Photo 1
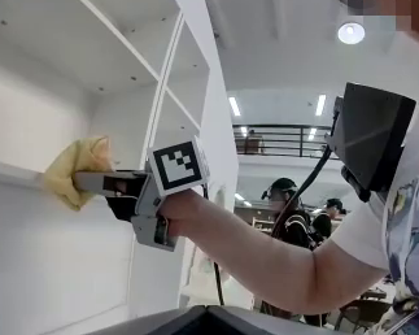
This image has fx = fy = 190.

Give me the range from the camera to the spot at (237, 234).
27 cm
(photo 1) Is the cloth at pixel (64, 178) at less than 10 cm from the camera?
Nope
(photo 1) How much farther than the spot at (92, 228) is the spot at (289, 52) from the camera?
362 cm
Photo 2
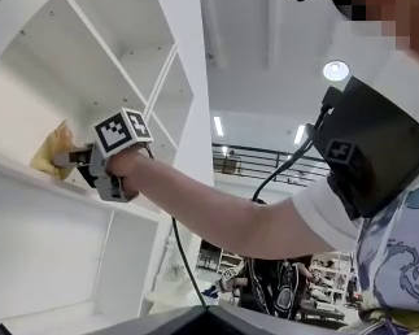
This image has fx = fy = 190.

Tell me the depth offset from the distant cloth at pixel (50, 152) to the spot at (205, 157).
195 cm
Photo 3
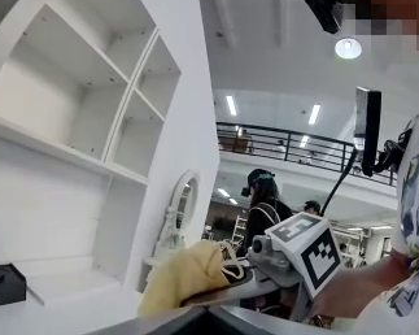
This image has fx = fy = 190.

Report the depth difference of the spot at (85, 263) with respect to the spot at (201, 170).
-147 cm
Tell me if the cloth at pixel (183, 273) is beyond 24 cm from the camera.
Nope
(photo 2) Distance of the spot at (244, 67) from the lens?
466 cm
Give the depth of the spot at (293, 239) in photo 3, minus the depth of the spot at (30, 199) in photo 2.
-27 cm
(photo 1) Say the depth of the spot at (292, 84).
469 cm
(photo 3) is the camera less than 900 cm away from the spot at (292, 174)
Yep
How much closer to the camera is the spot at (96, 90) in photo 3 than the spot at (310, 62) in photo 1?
342 cm
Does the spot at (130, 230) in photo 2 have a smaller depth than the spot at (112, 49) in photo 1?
Nope
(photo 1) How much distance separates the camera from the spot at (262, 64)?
460 cm
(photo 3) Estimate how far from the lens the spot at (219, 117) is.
584 cm
